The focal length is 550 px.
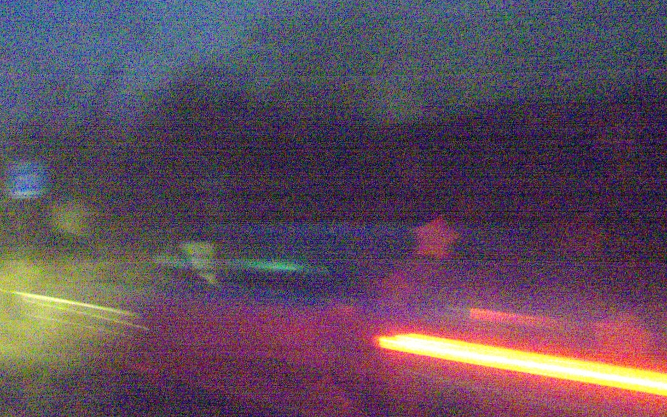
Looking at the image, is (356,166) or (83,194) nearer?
(356,166)

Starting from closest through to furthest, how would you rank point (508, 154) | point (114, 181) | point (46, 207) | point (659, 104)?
point (659, 104) → point (508, 154) → point (114, 181) → point (46, 207)

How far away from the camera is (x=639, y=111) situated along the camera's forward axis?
10870 mm

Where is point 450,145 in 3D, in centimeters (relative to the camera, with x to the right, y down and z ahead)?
(231, -123, 1150)

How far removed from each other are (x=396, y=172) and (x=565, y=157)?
10.4 ft

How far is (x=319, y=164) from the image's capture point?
47.3 feet

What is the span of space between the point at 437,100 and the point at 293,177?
13.0ft

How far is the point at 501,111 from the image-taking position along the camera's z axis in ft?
43.2

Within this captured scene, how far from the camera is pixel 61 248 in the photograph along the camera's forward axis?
16952 mm

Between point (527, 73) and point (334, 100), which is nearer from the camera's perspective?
point (527, 73)

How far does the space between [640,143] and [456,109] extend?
356cm

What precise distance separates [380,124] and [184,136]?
24.2 ft

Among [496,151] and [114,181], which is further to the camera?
[114,181]

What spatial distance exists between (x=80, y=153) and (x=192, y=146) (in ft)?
26.1

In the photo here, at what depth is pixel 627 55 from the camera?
32.0 feet

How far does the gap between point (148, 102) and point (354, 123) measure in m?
9.34

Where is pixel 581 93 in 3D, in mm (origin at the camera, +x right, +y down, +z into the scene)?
(4137, -1901, 10008)

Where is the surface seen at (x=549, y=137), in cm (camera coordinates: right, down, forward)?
(389, -128, 1076)

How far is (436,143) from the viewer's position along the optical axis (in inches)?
455

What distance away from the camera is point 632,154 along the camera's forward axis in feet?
35.6

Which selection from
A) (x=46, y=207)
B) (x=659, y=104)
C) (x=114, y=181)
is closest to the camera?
(x=659, y=104)

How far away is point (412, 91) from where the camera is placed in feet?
46.4

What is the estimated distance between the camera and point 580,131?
11133 mm
